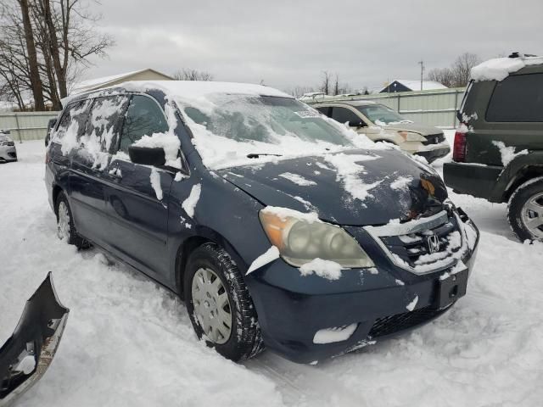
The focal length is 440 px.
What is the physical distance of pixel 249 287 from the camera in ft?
7.74

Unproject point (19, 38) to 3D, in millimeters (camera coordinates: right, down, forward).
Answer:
(-16311, -10664, 28641)

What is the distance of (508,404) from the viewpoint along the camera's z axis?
7.19 feet

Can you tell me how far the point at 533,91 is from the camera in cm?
459

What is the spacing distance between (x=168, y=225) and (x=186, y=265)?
0.98 feet

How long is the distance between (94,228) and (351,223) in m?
2.65

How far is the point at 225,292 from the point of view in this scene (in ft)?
8.44

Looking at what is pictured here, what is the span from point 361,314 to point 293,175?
940 millimetres

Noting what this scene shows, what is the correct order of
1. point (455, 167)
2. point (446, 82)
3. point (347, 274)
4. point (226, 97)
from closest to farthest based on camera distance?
point (347, 274)
point (226, 97)
point (455, 167)
point (446, 82)

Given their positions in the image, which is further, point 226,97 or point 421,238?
point 226,97

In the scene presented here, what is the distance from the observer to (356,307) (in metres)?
2.23

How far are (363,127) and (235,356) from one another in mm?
8179

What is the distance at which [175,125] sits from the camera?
3127 mm

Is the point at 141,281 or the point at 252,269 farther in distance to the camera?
the point at 141,281

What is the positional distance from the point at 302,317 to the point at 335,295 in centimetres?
20

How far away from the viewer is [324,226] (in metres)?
2.35

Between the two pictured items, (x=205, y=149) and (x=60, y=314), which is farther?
(x=205, y=149)

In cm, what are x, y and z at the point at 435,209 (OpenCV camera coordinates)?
(104, 4, 281)

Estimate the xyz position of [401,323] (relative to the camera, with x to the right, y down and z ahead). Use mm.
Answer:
(728, 671, 2477)

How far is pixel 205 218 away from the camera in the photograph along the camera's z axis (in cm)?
262

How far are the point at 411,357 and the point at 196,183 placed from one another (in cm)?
167

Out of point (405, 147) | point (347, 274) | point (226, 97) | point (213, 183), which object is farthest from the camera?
point (405, 147)

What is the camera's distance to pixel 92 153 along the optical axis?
4.07m
